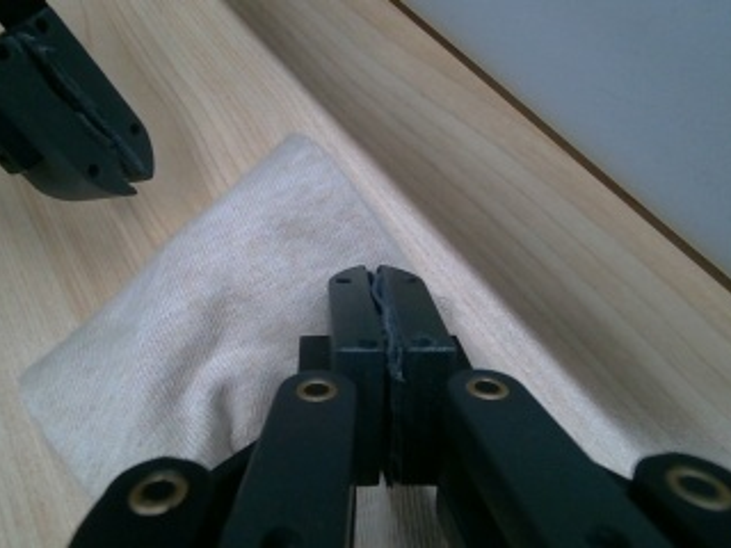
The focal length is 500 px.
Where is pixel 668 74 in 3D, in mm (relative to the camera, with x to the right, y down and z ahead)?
(59, -39, 101)

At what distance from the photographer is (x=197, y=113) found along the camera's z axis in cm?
15.6

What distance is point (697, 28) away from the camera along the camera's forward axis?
90 mm

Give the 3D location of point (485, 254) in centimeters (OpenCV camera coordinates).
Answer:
(3.1, -0.5, 13.2)

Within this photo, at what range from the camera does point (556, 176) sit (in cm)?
14.1

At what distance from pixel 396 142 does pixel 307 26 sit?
59 millimetres

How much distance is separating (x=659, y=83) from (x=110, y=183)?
0.119 metres

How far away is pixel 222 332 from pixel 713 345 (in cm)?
11.2

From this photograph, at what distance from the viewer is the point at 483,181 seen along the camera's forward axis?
5.57 inches

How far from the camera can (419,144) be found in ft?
0.483

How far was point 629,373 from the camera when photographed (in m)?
0.119

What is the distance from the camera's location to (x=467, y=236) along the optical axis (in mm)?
135

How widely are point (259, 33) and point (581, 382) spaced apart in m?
0.148

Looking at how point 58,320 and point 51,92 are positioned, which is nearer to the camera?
point 51,92

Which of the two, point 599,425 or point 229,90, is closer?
point 599,425

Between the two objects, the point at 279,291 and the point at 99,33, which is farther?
the point at 99,33

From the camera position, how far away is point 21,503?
111 mm
